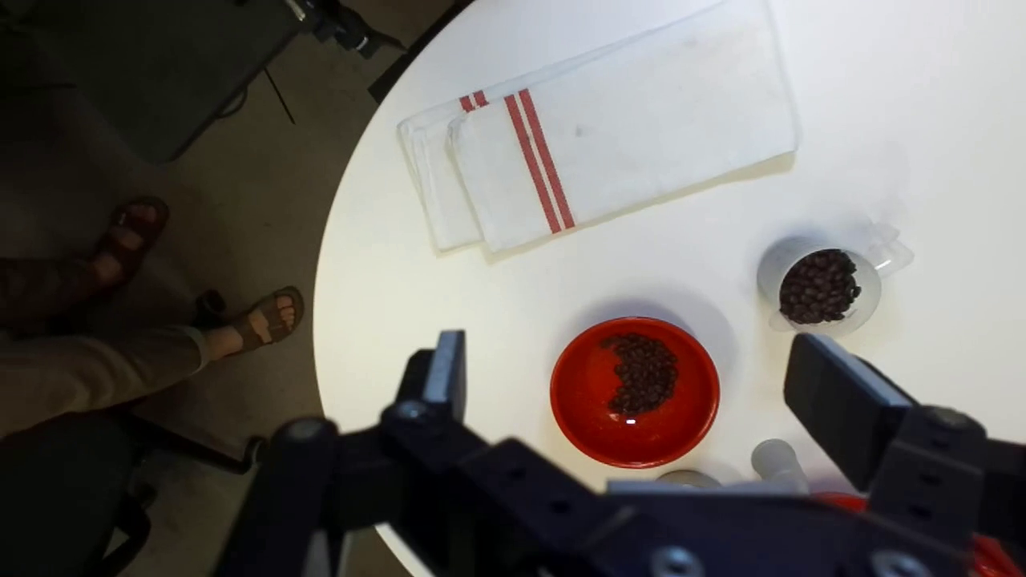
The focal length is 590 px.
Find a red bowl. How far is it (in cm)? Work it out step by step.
Location: (639, 441)
Endpoints: (550, 392), (718, 392)
Size in the image = 718 − 550 = 168 px
Real size ≈ 16.7 cm
Depth = focal length × real size ÷ size in the image = 590 × 16.7 ÷ 168 = 58.6 cm
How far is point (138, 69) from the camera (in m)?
0.519
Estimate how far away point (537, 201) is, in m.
0.600
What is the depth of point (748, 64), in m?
0.536
